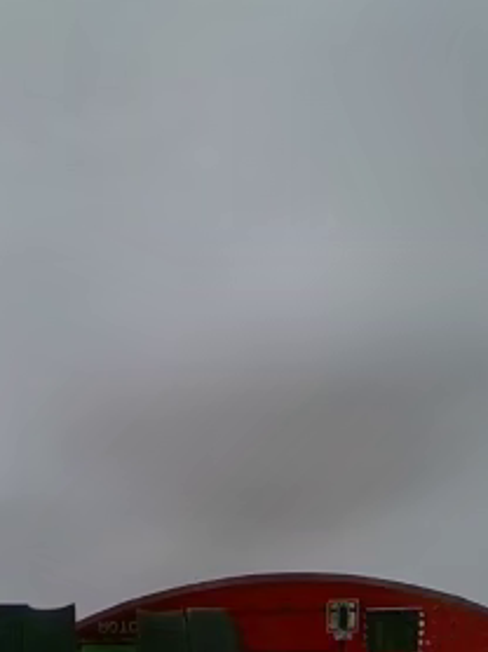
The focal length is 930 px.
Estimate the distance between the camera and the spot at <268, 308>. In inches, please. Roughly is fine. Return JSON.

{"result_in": 7}

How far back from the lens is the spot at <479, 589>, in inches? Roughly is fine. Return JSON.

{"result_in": 8}

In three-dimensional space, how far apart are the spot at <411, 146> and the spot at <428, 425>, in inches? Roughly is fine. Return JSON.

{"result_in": 2}

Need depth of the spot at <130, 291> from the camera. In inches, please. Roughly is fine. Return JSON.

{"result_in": 6}

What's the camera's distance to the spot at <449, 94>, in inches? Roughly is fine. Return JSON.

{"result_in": 6}

